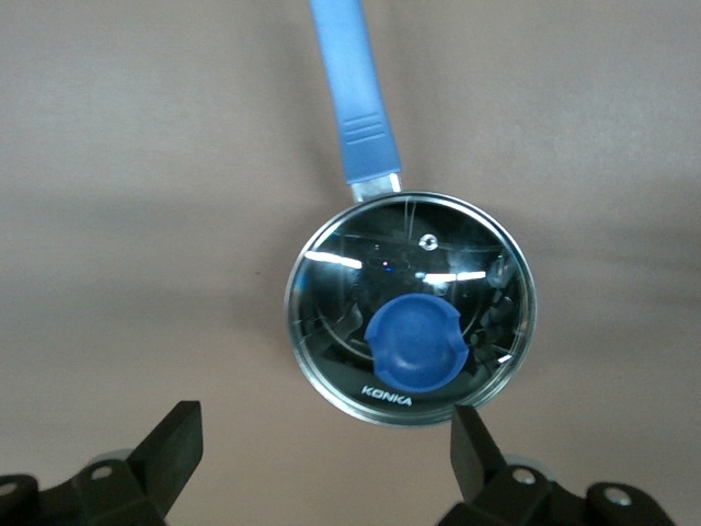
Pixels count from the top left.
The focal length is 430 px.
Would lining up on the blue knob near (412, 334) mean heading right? Yes.
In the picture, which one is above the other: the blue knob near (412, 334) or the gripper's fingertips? The blue knob near (412, 334).
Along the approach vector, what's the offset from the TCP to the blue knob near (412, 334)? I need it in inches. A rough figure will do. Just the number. 3
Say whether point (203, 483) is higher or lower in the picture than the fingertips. Lower.
